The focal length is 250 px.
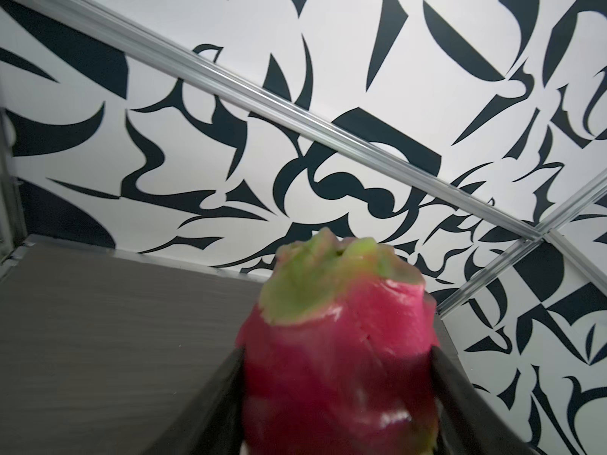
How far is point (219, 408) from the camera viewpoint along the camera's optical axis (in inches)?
2.89

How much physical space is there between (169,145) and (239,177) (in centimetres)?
12.4

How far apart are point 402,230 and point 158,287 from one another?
1.920ft

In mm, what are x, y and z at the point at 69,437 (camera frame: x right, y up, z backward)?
(-307, -261, -392)

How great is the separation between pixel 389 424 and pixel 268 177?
49.0 cm

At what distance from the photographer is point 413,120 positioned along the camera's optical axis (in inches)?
18.25

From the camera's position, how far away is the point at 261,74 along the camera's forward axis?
15.70 inches

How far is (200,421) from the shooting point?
0.07 m

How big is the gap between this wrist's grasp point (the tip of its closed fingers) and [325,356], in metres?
0.03

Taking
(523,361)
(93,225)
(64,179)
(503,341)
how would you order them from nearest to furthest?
1. (64,179)
2. (93,225)
3. (523,361)
4. (503,341)

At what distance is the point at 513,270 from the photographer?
2.498 feet

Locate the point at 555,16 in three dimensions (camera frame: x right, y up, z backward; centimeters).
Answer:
(41.6, 32.5, -35.7)

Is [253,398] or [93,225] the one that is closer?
[253,398]

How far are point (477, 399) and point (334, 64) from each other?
0.44 m

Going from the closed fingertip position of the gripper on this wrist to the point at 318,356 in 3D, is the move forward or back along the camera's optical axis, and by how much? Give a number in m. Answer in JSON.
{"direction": "back", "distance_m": 0.023}

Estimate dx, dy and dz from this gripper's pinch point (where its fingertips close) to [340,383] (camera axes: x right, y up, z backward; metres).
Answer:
(-0.001, 0.007, 0.025)

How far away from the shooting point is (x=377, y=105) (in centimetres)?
44.1

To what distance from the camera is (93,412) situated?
41.6 centimetres

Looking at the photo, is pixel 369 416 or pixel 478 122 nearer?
pixel 369 416

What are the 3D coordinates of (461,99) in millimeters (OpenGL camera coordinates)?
(300, 227, -441)

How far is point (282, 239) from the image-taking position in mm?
645

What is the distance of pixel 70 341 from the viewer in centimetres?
45.7

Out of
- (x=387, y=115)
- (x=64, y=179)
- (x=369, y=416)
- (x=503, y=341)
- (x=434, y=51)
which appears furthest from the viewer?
(x=503, y=341)

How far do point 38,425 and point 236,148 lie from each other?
45.0 centimetres

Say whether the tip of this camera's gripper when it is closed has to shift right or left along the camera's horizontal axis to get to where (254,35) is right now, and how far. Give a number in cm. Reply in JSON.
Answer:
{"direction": "left", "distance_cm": 7.9}

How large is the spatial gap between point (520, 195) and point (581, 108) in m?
0.22

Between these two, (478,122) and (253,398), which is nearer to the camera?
(253,398)
